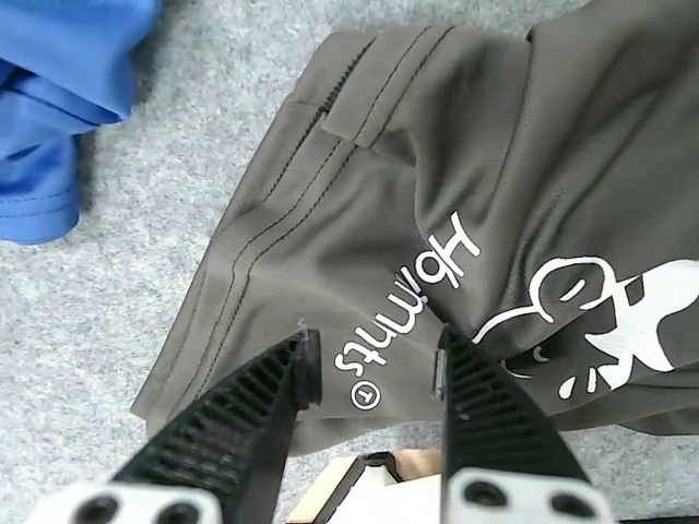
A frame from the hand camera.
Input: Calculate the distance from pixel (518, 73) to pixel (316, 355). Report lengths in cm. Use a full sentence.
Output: Measured in 3D, the distance from pixel (518, 73) to pixel (316, 355) is 10.7 centimeters.
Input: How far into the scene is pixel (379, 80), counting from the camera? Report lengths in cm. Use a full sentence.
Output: The depth of pixel (379, 80) is 15.4 centimeters.
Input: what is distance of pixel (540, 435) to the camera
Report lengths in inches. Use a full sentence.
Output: Measured from the camera, pixel (540, 435) is 3.5 inches away.
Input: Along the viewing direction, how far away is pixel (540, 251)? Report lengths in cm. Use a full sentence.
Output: From the lens, pixel (540, 251) is about 16.3 centimeters away.
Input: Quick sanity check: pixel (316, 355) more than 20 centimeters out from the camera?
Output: Nope.
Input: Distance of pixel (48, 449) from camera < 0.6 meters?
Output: Yep.
